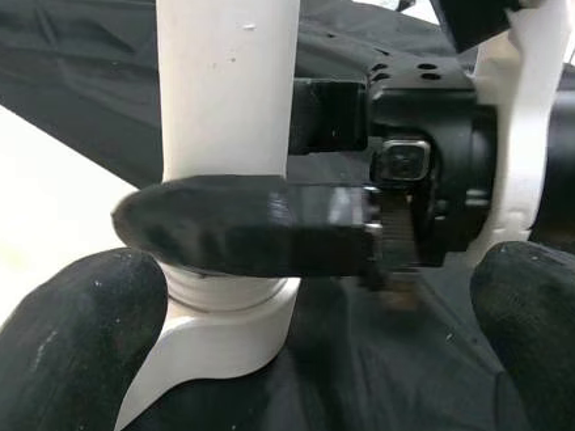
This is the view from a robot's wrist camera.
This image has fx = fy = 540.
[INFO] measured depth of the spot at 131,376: 8.3cm
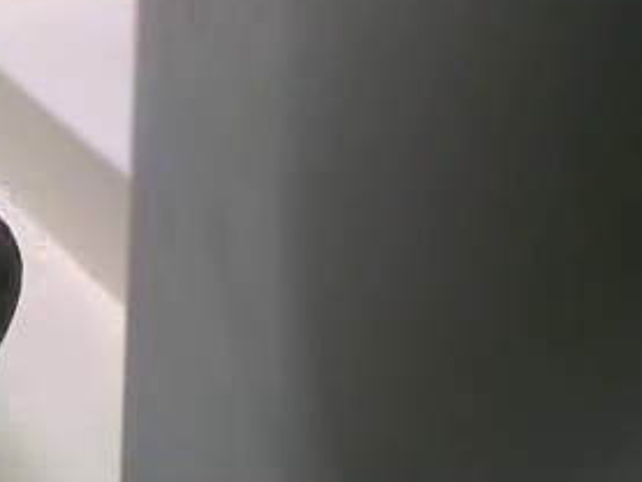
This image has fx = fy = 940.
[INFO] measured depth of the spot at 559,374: 6.3cm
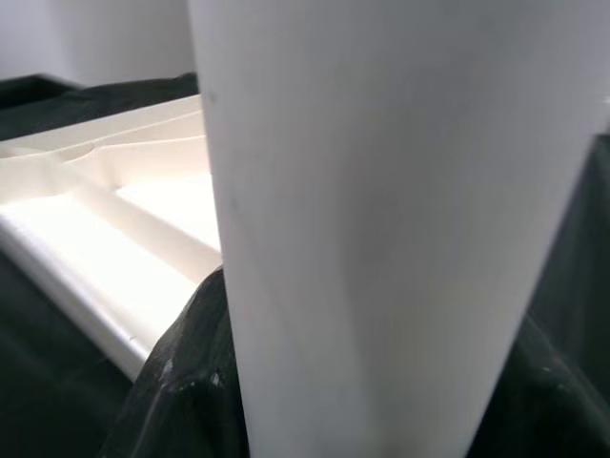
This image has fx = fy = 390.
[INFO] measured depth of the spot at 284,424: 6.1cm
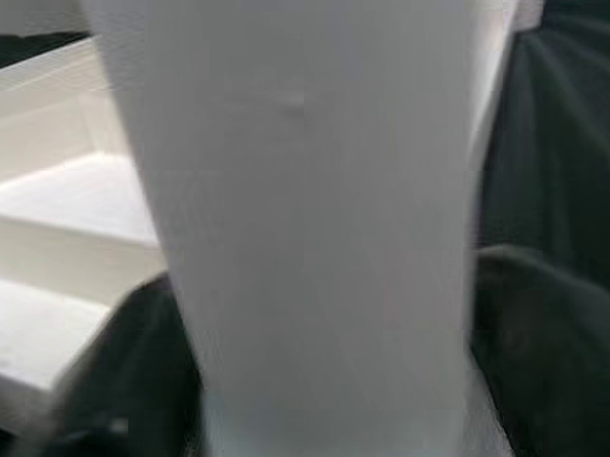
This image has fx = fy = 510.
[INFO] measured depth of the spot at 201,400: 6.7cm
